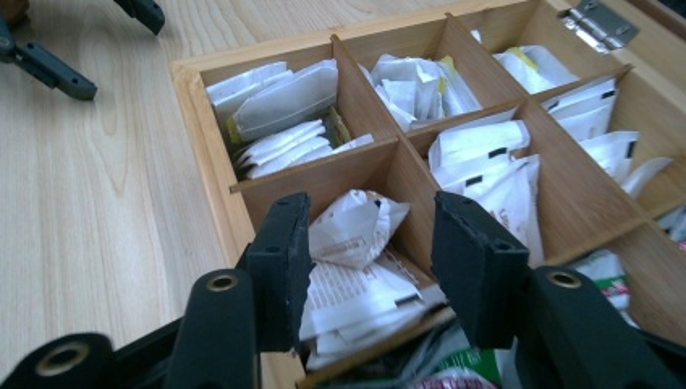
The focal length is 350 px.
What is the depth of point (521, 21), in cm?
22.3
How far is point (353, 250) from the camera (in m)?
0.144
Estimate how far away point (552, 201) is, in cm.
16.7
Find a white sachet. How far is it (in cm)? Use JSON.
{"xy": [356, 226], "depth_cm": 13.8}
